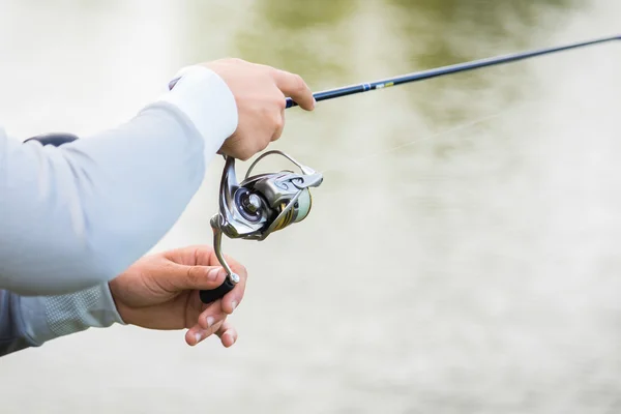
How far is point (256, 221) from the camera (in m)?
1.809
